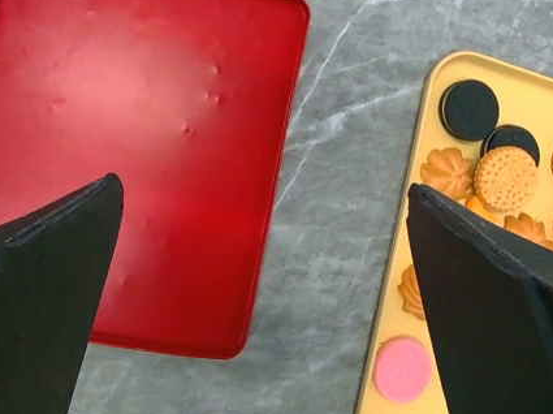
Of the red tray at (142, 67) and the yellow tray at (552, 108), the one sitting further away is the yellow tray.
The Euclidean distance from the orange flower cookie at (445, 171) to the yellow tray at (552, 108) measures 114 mm.
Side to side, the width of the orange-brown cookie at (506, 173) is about 48 mm.
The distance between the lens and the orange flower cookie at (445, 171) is 371 mm.
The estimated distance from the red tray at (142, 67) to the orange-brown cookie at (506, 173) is 266 mm.
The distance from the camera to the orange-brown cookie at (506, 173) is 366 mm.
